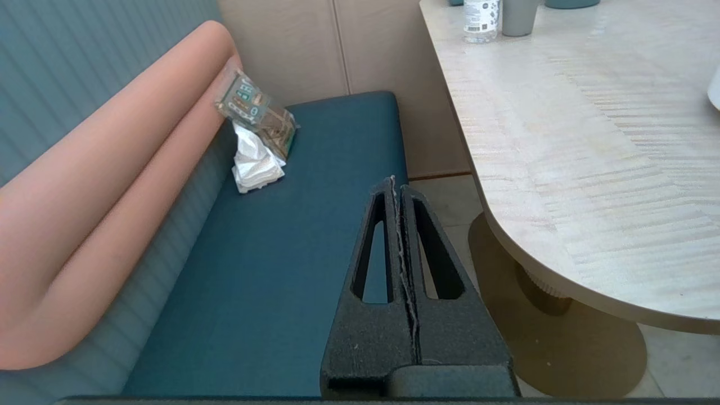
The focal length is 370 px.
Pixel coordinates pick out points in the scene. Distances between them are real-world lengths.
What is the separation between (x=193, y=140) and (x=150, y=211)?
0.818 feet

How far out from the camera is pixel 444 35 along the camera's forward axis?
2.868ft

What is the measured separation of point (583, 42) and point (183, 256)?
100.7cm

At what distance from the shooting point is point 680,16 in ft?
2.435

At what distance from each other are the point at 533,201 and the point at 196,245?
0.826 m

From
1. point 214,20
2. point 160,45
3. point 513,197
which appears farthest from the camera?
point 214,20

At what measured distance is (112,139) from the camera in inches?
26.41

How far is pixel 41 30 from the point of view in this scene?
0.577 m

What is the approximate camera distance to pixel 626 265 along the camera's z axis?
1.026ft

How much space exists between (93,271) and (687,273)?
0.772 metres

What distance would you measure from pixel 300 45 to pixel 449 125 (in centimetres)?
71.7

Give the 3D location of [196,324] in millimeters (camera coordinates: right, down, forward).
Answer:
(-339, 244, 747)

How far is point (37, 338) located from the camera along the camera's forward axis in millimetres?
499

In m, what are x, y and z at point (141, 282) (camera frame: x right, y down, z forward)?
(-0.463, 0.161, 0.763)

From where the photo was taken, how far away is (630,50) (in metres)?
0.654

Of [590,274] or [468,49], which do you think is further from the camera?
[468,49]

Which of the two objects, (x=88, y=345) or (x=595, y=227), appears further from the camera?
(x=88, y=345)

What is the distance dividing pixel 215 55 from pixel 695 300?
1.202 meters

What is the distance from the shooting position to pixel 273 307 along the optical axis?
0.746 metres

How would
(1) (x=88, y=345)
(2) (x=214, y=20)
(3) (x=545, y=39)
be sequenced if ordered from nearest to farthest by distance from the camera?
(1) (x=88, y=345) → (3) (x=545, y=39) → (2) (x=214, y=20)

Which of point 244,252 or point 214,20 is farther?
point 214,20

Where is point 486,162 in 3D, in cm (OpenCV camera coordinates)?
(15.6, -5.5, 45.6)

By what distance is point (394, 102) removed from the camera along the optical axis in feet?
4.774
